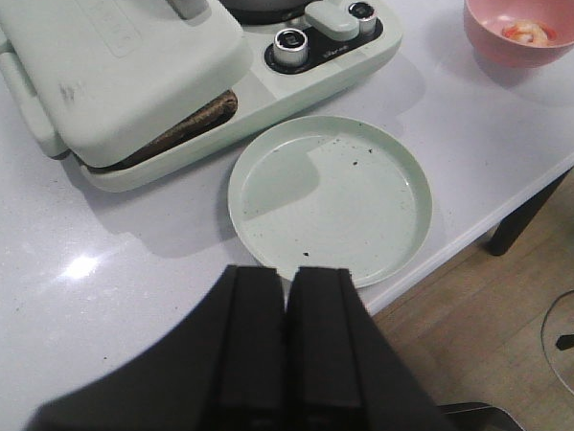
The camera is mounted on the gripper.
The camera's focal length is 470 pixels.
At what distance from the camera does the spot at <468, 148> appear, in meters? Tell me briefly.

The spot at <468, 148> has a depth from the camera of 0.478 meters.

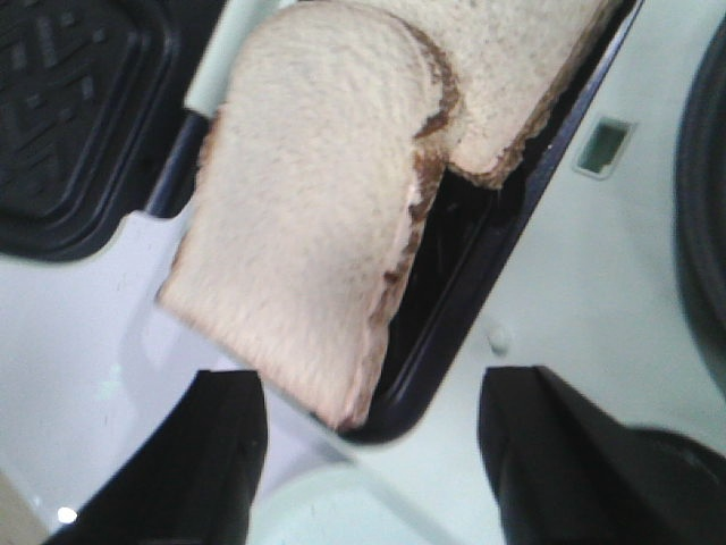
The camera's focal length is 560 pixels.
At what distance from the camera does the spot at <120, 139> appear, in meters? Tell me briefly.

The spot at <120, 139> has a depth from the camera of 0.233 meters.

